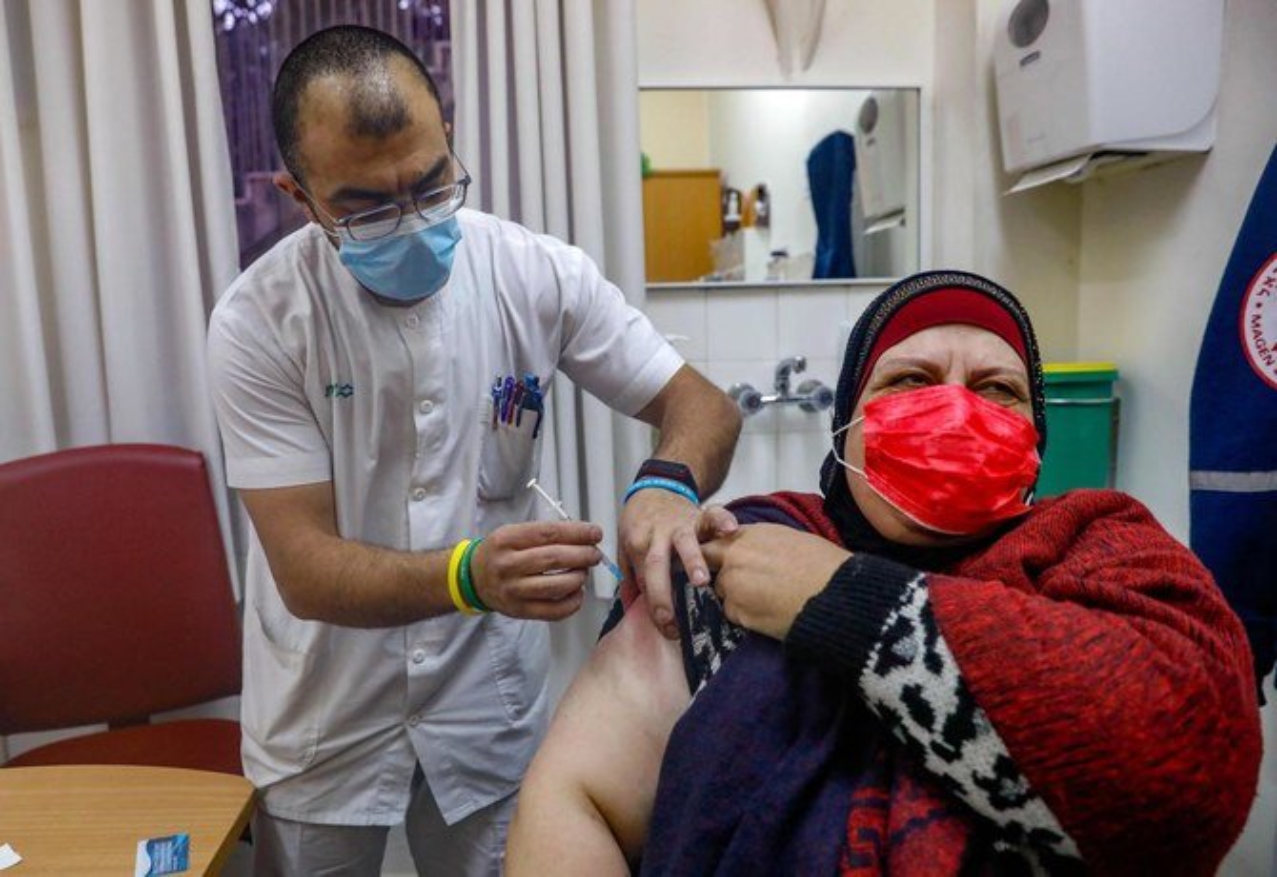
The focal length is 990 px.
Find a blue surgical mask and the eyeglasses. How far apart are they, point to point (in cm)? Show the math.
Blue surgical mask: pixel (405, 260), depth ≈ 94.2 cm
Eyeglasses: pixel (395, 210), depth ≈ 90.8 cm
Gap across the image ≈ 3.9 cm
Depth gap = 94.2 - 90.8 = 3.4 cm
Straight-line distance = √(gap across the image² + depth gap²) = √(3.9² + 3.4²) = 5.2 cm
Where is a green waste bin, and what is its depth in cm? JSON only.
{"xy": [1079, 428], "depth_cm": 142.2}
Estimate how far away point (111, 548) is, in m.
1.34
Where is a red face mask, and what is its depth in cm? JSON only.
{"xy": [948, 458], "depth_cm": 77.5}
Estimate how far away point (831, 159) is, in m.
1.58
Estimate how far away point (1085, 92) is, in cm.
128.7
